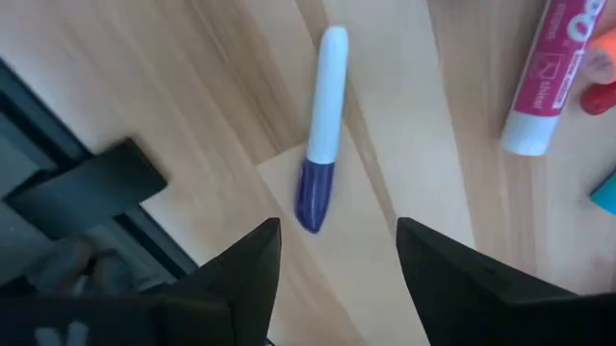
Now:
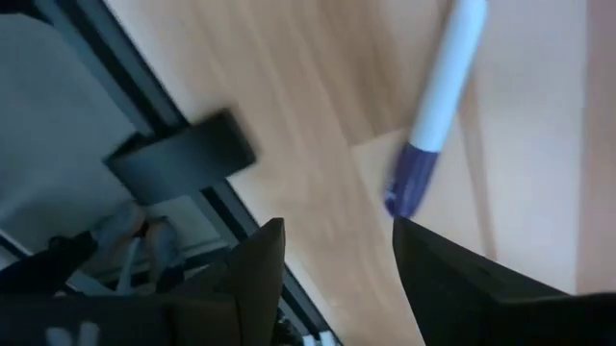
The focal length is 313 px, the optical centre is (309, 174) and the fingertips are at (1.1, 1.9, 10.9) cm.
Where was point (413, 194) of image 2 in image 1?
[318, 205]
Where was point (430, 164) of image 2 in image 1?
[329, 176]
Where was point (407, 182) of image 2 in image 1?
[312, 194]
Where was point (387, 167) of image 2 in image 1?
[294, 181]
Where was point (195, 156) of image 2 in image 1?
[102, 185]
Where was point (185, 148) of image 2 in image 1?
[91, 177]
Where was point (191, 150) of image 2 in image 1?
[97, 178]
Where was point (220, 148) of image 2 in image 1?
[128, 174]
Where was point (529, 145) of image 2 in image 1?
[414, 148]
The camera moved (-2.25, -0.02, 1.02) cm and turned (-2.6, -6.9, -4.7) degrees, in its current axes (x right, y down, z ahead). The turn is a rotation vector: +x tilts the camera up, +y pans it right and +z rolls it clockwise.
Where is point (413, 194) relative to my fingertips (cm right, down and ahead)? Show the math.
Same point in image 1: (318, 205)
Lens distortion: small
With the camera's turn undone = (318, 205) rotated by (2.6, 6.9, 4.7) degrees = (354, 193)
Parallax in x = 354 - 413 = -59 px
Pixels from centre = 354 - 309 = 45 px
Depth = (focal length * move right - pixels from centre * move ahead) / parallax = (313 * (-2.25) - 45 * 1.02) / (-59) = (-704.25 - 45.9) / (-59) = -750.15 / (-59) = 12.7 cm
Right of the camera = (x - centre x) * depth / focal length = (413 - 309) * 12.7 / 313 = 4.2 cm
Down from the camera = (y - centre y) * depth / focal length = (194 - 174) * 12.7 / 313 = 0.8 cm
From the fingertips = (right, down, depth) - fingertips = (4.2, 0.8, 12.7) - (1.1, 1.9, 10.9) = (3.1, -1.1, 1.8) cm
Is that point where the fingertips would close? no
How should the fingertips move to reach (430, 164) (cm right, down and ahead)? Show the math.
Same point in image 1: (329, 176)
Lens distortion: small
With the camera's turn undone = (329, 176) rotated by (2.6, 6.9, 4.7) degrees = (368, 165)
Parallax in x = 368 - 430 = -62 px
Pixels from centre = 368 - 309 = 59 px
Depth = (focal length * move right - pixels from centre * move ahead) / parallax = (313 * (-2.25) - 59 * 1.02) / (-62) = (-704.25 - 60.18) / (-62) = -764.43 / (-62) = 12.3 cm
Right of the camera = (x - centre x) * depth / focal length = (430 - 309) * 12.3 / 313 = 4.8 cm
Down from the camera = (y - centre y) * depth / focal length = (164 - 174) * 12.3 / 313 = -0.4 cm
From the fingertips = (right, down, depth) - fingertips = (4.8, -0.4, 12.3) - (1.1, 1.9, 10.9) = (3.7, -2.3, 1.4) cm
Is that point where the fingertips would close? no
